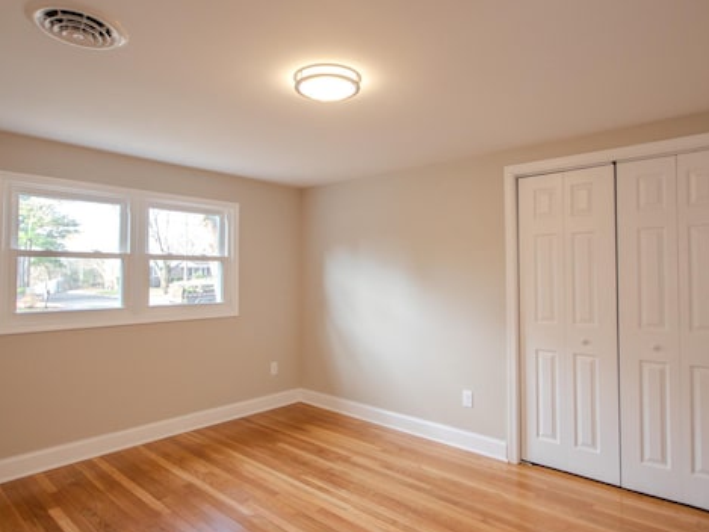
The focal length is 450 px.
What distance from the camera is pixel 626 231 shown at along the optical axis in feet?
9.97

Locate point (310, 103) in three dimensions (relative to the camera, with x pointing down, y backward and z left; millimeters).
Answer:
(-953, -2582, 257)

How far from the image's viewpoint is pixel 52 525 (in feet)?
8.47

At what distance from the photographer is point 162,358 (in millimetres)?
4001

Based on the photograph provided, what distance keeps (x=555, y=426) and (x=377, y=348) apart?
170 cm

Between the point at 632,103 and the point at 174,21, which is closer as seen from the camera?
the point at 174,21

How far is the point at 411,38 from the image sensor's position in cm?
185

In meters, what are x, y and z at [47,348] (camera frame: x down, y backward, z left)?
(0.60, -3.33, 2.27)

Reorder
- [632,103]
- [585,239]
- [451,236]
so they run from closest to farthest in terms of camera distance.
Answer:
[632,103] < [585,239] < [451,236]

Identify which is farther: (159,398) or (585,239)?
(159,398)

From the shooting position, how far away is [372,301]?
4490mm

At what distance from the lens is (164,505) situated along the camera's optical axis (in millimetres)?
2824

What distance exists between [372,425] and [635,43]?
143 inches

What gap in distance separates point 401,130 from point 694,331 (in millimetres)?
2239

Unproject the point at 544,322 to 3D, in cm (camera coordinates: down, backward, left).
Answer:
(42, -340, -143)

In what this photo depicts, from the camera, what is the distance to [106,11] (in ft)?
5.37

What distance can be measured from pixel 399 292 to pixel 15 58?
324 centimetres

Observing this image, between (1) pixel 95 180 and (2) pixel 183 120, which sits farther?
(1) pixel 95 180

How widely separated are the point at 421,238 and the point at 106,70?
276 cm

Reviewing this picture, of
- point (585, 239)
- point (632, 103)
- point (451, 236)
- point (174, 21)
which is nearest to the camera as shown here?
point (174, 21)

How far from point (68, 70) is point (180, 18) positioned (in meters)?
0.84

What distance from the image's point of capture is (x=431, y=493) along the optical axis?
118 inches

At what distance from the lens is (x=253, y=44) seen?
1.89 metres
